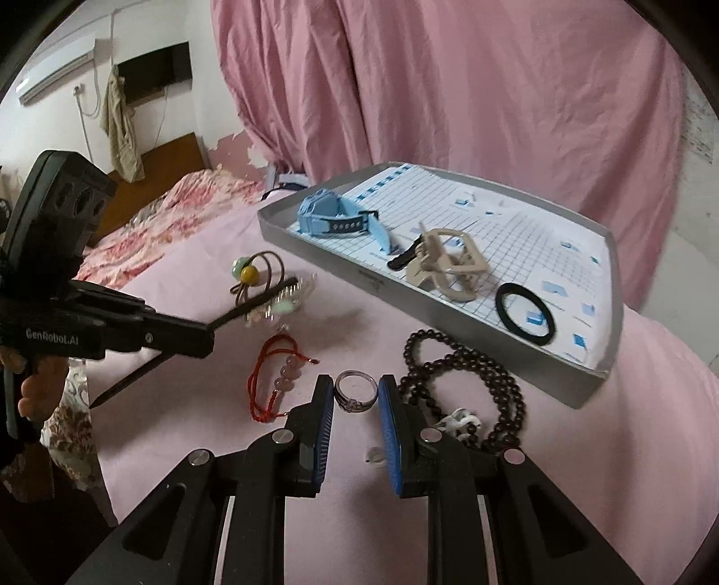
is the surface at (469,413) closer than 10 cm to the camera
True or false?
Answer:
False.
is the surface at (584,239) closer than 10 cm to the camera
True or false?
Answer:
False.
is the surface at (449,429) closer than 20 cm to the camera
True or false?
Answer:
True.
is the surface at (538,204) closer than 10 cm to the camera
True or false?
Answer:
False.
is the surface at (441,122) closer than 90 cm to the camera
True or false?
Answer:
True.
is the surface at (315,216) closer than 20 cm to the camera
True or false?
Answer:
False.
